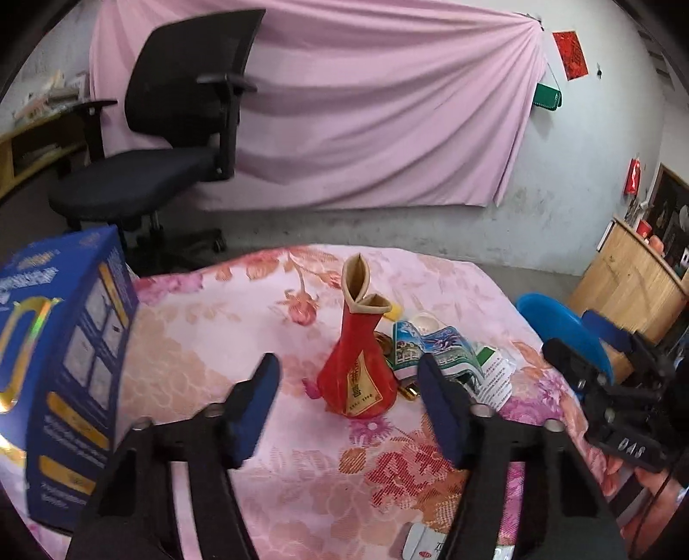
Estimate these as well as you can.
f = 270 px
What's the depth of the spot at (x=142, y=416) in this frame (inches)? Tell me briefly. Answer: The estimated depth of the spot at (x=142, y=416) from the camera is 4.3 in.
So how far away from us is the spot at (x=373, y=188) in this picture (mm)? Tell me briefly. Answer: Measured from the camera, the spot at (x=373, y=188) is 1007 mm away.
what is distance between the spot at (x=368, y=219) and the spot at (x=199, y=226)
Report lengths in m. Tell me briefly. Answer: The real-world distance between the spot at (x=368, y=219) and the spot at (x=199, y=226) is approximately 0.757 m.
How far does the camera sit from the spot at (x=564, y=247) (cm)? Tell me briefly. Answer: Measured from the camera, the spot at (x=564, y=247) is 161.4 cm away.
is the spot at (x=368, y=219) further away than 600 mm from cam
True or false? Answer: True
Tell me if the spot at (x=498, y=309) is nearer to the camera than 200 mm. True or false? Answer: False
